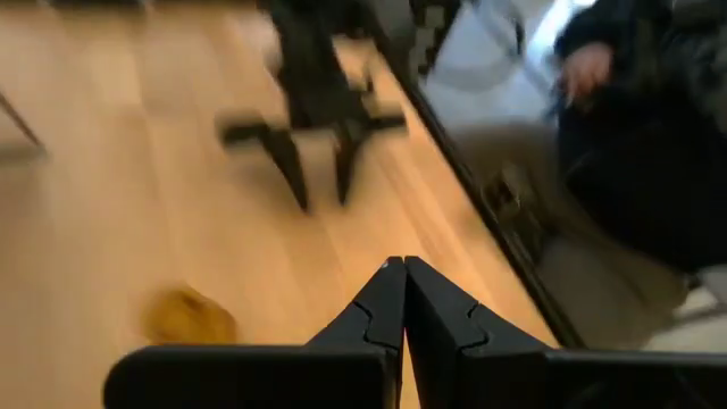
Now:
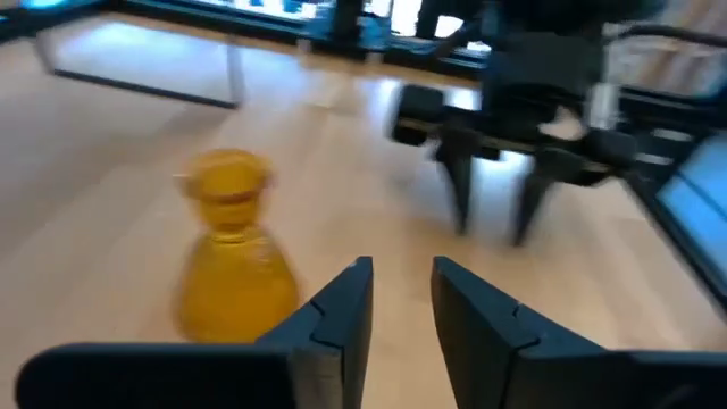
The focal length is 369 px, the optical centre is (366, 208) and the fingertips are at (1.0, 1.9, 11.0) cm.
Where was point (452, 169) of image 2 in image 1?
[285, 171]
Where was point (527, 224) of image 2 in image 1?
[346, 184]
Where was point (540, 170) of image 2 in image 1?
[341, 142]
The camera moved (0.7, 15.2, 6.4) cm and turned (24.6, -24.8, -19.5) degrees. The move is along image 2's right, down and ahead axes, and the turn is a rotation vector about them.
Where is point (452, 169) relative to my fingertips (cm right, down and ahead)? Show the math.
In image 1: (285, 171)
Lens distortion: small
Corrected for the turn = (285, 171) rotated by (-24.6, 24.8, 19.5) degrees = (436, 336)
Shift in y = 336 - 169 = 167 px
Pixels from centre = 336 - 208 = 128 px
Depth = (focal length * move down - pixels from centre * move ahead) / shift = (369 * 15.2 - 128 * 6.4) / 167 = (5608.8 - 819.2) / 167 = 4789.6 / 167 = 28.7 cm
Right of the camera = (x - centre x) * depth / focal length = (452 - 366) * 28.7 / 369 = 6.7 cm
Down from the camera = (y - centre y) * depth / focal length = (169 - 208) * 28.7 / 369 = -3.0 cm
From the fingertips = (right, down, depth) - fingertips = (6.7, -3.0, 28.7) - (1.0, 1.9, 11.0) = (5.7, -4.9, 17.7) cm
Between the fingers? no
